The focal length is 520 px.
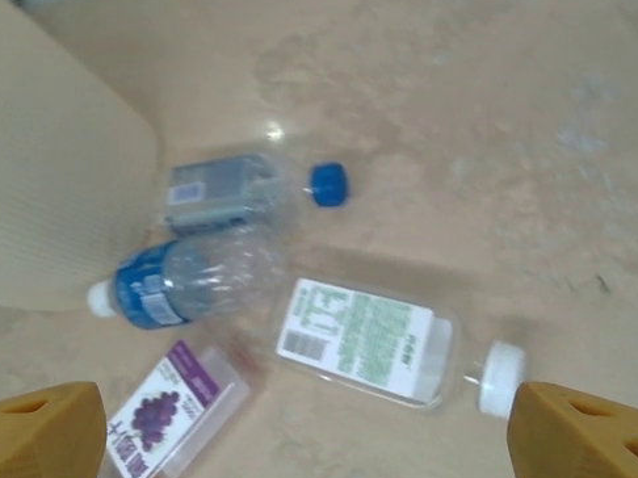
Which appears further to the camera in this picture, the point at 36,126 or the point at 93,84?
the point at 93,84

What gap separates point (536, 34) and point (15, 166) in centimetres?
38.4

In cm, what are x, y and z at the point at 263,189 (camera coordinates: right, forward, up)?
(-4.2, 38.6, 3.7)

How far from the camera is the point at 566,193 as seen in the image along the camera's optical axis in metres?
0.337

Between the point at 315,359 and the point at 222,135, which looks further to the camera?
the point at 222,135

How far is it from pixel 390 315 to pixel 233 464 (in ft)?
0.537

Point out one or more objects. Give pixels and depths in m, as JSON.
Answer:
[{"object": "green-labelled bottle", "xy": [365, 344], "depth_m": 0.317}]

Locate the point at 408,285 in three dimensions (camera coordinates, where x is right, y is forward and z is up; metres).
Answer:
(0.062, 0.361, -0.032)

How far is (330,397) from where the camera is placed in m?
0.358

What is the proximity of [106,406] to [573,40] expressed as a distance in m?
0.461

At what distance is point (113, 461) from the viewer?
362 mm

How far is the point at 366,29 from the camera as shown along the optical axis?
44.5 centimetres

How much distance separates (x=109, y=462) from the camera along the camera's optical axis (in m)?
0.363

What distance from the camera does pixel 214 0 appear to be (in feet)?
1.778

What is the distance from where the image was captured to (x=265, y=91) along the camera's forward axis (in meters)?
0.470

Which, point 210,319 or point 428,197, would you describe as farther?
point 210,319

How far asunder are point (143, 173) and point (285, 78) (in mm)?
159

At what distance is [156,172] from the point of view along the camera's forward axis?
494 mm
